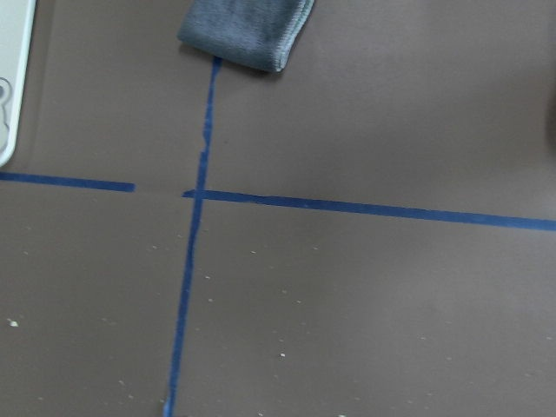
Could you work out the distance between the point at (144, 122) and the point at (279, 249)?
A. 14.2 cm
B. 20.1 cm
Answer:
B
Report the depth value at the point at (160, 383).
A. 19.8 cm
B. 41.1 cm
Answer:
B
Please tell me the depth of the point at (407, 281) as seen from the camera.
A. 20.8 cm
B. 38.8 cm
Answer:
B
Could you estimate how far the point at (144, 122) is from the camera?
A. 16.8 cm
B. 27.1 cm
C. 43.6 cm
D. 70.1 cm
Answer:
C
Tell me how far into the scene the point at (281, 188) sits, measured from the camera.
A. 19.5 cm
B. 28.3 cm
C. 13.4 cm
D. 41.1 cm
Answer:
D
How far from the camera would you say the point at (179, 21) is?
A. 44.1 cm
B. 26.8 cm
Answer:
A
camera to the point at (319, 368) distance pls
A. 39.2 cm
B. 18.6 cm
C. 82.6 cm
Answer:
A
